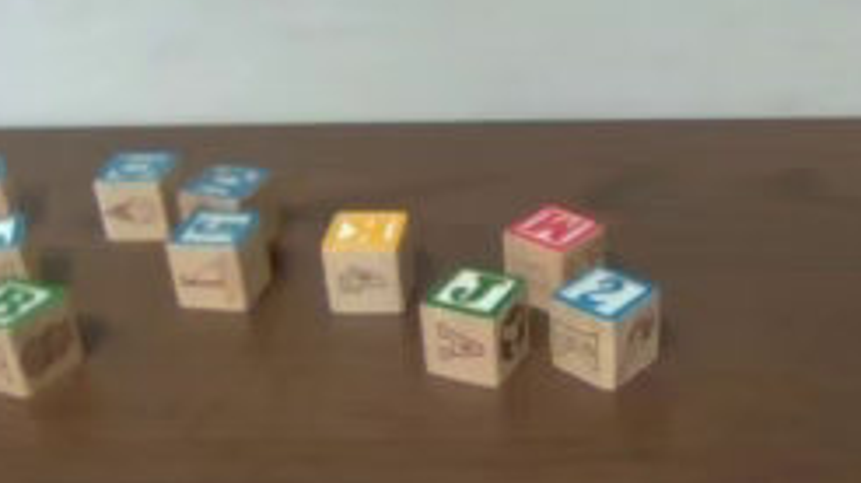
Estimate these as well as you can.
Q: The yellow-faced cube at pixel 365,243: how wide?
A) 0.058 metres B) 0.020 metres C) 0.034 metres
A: C
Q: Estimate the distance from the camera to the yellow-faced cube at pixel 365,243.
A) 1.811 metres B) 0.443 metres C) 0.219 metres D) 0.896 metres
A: B
